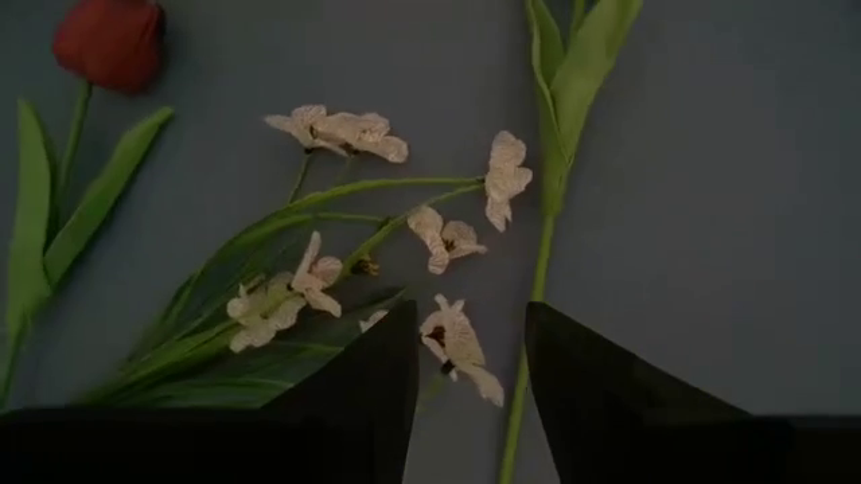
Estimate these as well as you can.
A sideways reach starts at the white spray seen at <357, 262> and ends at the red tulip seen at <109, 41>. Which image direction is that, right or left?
left
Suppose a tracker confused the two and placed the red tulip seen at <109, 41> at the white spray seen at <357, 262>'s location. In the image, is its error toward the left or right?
right
